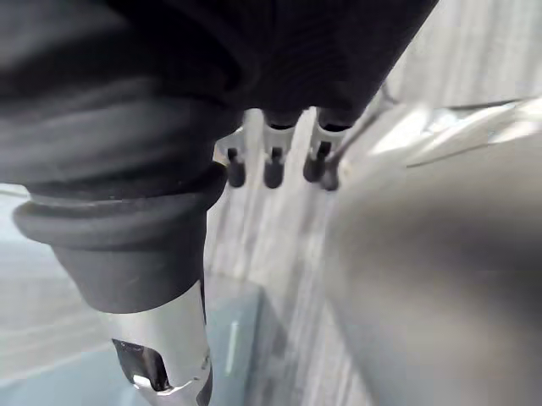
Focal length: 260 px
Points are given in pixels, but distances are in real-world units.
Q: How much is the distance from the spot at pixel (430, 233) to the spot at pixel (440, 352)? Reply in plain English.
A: The Euclidean distance from the spot at pixel (430, 233) to the spot at pixel (440, 352) measures 0.076 metres.
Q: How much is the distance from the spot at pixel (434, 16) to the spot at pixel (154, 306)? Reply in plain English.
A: The Euclidean distance from the spot at pixel (434, 16) to the spot at pixel (154, 306) measures 0.768 metres.
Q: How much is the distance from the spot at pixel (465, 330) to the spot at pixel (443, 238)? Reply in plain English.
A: The Euclidean distance from the spot at pixel (465, 330) to the spot at pixel (443, 238) measures 0.063 metres.
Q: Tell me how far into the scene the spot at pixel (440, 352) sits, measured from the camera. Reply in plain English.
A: The spot at pixel (440, 352) lies at roughly 0.140 metres from the camera.
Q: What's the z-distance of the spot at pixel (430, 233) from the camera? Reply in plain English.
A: The spot at pixel (430, 233) is at a depth of 0.115 metres.
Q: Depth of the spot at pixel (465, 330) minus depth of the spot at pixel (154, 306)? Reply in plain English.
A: Seen from the camera, the spot at pixel (465, 330) lies further off than the spot at pixel (154, 306) by about 0.072 metres.
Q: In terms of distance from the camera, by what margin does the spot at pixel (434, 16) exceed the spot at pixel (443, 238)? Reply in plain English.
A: The spot at pixel (434, 16) is farther from the camera than the spot at pixel (443, 238) by 0.434 metres.
